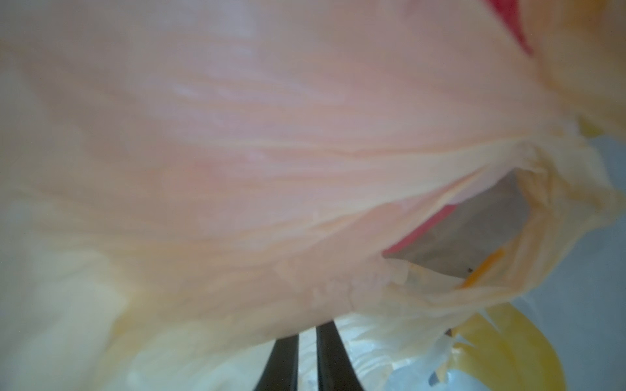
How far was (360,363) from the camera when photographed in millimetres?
136

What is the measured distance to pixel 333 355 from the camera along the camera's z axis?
0.222 ft

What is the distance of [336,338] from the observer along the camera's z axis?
0.075 meters

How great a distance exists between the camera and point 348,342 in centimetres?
13.3

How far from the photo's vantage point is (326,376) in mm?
62

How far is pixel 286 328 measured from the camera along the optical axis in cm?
7.9

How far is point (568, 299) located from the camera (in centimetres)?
9.4

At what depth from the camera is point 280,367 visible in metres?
0.064

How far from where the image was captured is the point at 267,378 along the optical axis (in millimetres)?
61
